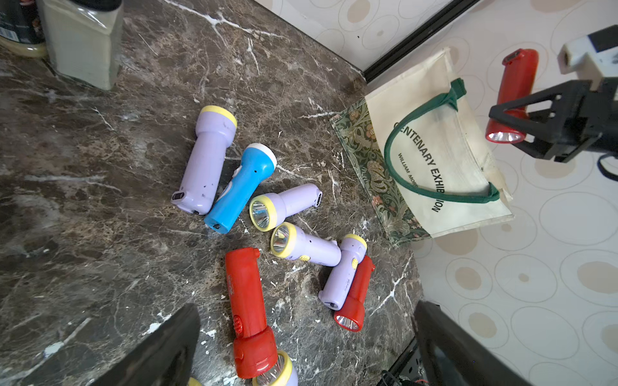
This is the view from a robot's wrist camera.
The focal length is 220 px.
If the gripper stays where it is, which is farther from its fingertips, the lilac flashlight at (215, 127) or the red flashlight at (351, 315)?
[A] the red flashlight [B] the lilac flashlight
A
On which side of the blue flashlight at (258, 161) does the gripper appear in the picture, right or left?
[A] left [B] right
B
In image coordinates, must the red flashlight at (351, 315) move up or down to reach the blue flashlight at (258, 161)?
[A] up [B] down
A
